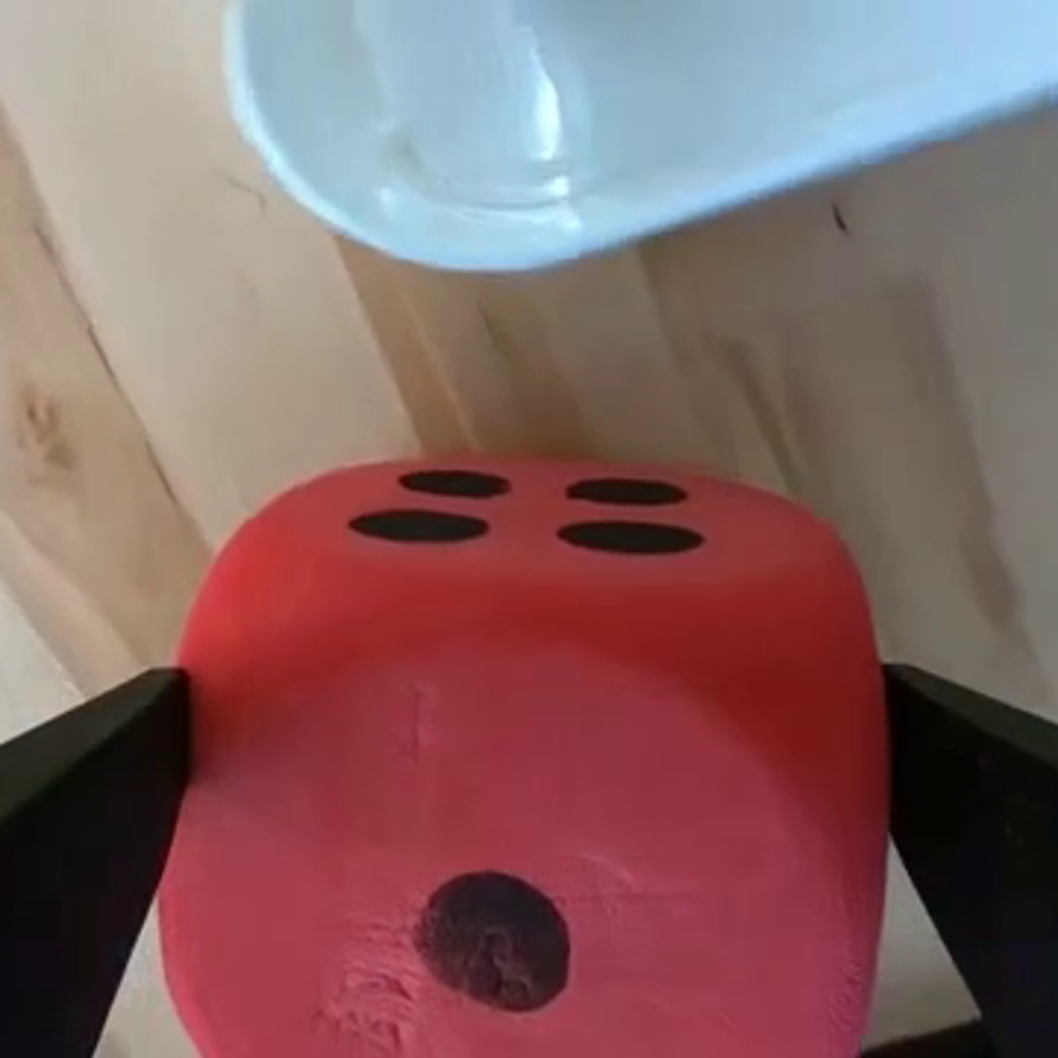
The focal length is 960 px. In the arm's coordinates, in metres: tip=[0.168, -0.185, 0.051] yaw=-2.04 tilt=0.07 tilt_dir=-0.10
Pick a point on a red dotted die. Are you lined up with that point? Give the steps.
Red dotted die: at (524, 768)
Where the gripper would land: (533, 704)
Offset right in the picture: about -0.001 m
Offset up in the picture: about 0.000 m
Picture right, in the arm's axes = (cos(yaw), sin(yaw)) = (cos(-2.04), sin(-2.04)) = (-0.452, -0.892)
Picture up, in the arm's axes = (-sin(yaw), cos(yaw)) = (0.892, -0.452)
Move = offset right * picture right + offset up * picture up = -0.001 * (-0.452, -0.892) + 0.000 * (0.892, -0.452) = (0.000, 0.001) m
Target = tip + move = (0.168, -0.185) + (0.000, 0.001) = (0.168, -0.184) m
Distance to move = sqrt(0.000^2 + 0.001^2) = 0.001 m
Lined up (within 0.02 m)? 0.001 < 0.02, so yes
